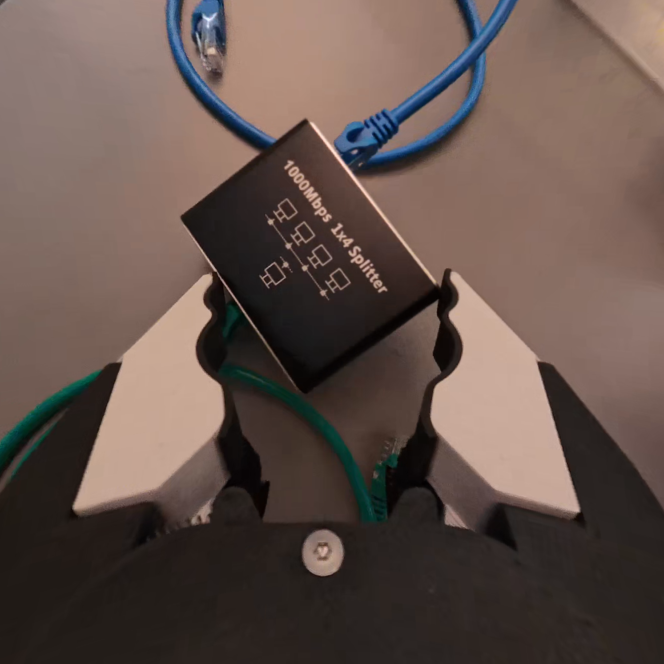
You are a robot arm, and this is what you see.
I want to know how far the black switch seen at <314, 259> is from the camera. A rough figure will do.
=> 123mm
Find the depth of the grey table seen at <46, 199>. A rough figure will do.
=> 155mm
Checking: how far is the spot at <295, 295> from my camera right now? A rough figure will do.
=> 123mm
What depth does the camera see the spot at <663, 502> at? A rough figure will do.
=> 207mm
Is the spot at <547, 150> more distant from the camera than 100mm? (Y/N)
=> Y
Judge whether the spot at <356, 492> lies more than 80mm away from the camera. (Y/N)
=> Y
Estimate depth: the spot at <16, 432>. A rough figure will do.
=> 146mm
